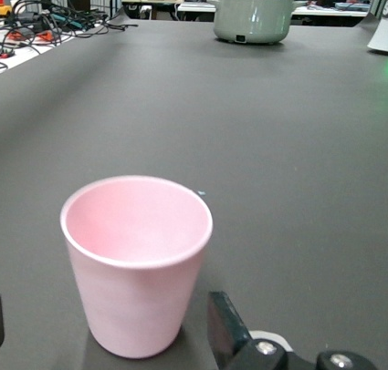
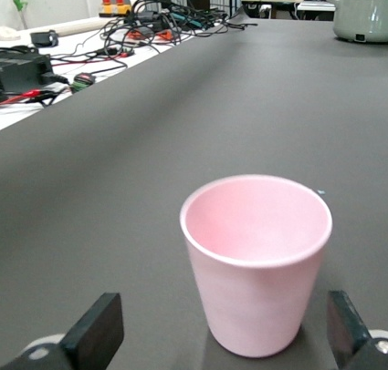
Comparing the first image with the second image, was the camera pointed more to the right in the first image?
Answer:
yes
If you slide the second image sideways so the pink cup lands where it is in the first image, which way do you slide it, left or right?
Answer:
left
